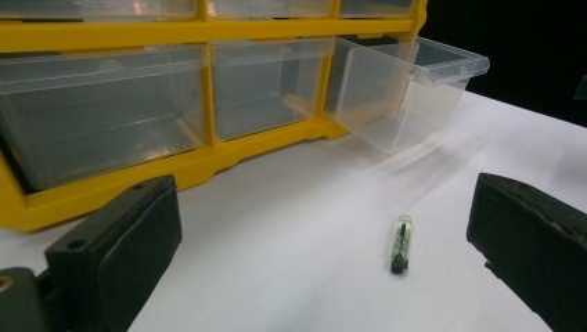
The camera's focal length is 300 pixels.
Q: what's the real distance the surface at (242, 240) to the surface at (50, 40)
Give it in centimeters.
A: 15.3 centimeters
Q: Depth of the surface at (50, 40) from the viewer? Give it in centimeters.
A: 15.1 centimeters
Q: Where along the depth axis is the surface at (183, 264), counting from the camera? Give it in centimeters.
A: 18.1 centimeters
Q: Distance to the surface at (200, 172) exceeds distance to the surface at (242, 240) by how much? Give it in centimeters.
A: 3.8 centimeters
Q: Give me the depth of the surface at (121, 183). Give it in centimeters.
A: 20.2 centimeters
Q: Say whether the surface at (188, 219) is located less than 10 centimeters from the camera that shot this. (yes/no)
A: no
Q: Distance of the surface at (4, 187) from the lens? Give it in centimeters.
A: 16.3 centimeters
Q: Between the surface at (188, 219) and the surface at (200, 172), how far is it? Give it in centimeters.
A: 4.3 centimeters
